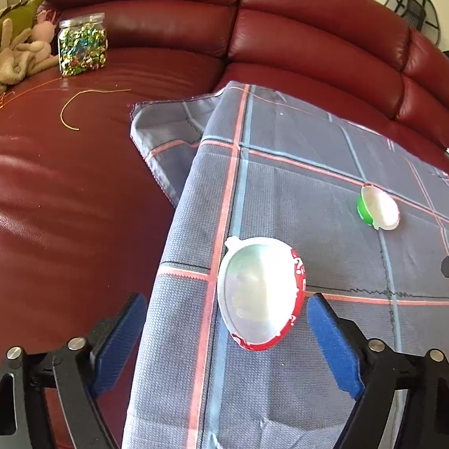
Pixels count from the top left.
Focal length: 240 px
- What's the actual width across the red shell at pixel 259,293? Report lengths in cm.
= 5.5
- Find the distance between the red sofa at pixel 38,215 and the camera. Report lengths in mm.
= 187
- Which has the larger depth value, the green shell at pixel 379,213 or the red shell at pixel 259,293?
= green shell
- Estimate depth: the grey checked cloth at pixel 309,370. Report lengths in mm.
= 141
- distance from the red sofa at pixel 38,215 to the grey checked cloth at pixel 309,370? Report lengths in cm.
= 27.7
